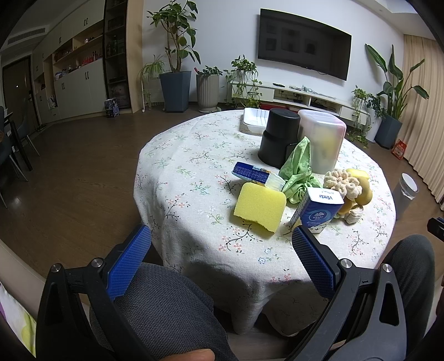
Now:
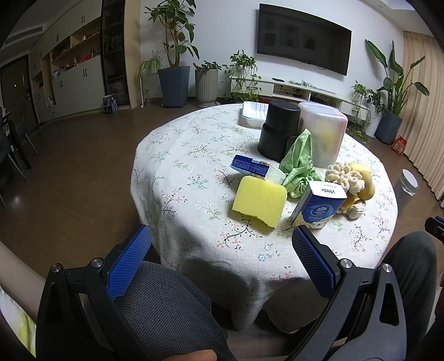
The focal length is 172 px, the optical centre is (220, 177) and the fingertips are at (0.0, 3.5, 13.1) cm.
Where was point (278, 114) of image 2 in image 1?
[278, 122]
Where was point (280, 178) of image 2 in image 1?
[280, 184]
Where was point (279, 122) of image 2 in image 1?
[280, 130]
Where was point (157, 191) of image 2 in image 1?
[160, 196]
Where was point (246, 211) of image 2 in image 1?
[247, 216]
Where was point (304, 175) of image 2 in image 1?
[303, 182]
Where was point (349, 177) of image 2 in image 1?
[347, 183]
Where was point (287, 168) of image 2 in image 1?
[286, 174]
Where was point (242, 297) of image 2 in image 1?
[243, 299]
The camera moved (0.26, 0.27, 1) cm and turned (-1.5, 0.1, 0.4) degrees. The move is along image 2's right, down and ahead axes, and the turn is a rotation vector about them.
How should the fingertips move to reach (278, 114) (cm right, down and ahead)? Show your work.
Same point in image 1: (278, 122)
Lens distortion: small
Corrected for the turn = (278, 122) rotated by (1.5, -0.1, -0.4) degrees = (278, 117)
Shift in y = 117 − 114 = 3 px, too small to triangulate
Estimated depth ≈ 30.6 cm
Right of the camera ≈ 11.3 cm
Down from the camera ≈ -12.3 cm
Offset = (right, down, depth) − fingertips = (11.3, -12.3, 30.6) − (0.0, 3.5, 13.1) = (11.3, -15.8, 17.5) cm
Would the fingertips close on that exact spot? no
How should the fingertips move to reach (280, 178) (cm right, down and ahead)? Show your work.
Same point in image 1: (280, 184)
Lens distortion: small
Corrected for the turn = (280, 184) rotated by (1.5, -0.1, -0.4) degrees = (280, 179)
Shift in y = 179 − 178 = 1 px, too small to triangulate
Estimated depth ≈ 25.3 cm
Right of the camera ≈ 9.2 cm
Down from the camera ≈ 0.1 cm
Offset = (right, down, depth) − fingertips = (9.2, 0.1, 25.3) − (0.0, 3.5, 13.1) = (9.2, -3.4, 12.2) cm
Would the fingertips close on that exact spot? no
